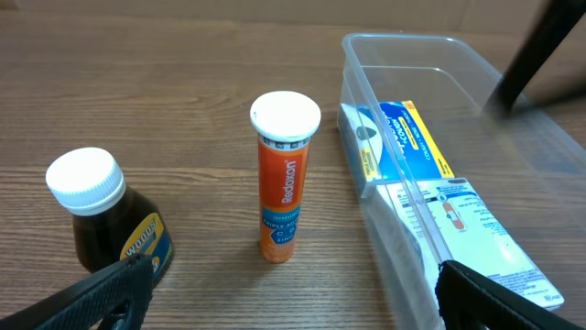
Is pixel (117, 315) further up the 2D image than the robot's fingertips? no
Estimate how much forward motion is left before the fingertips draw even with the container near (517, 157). 16.5 cm
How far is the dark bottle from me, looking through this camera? 15.9 cm
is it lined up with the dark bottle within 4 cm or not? no
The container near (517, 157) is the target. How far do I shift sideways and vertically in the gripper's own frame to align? right 19.7 cm and down 3.4 cm
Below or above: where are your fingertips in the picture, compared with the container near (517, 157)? below
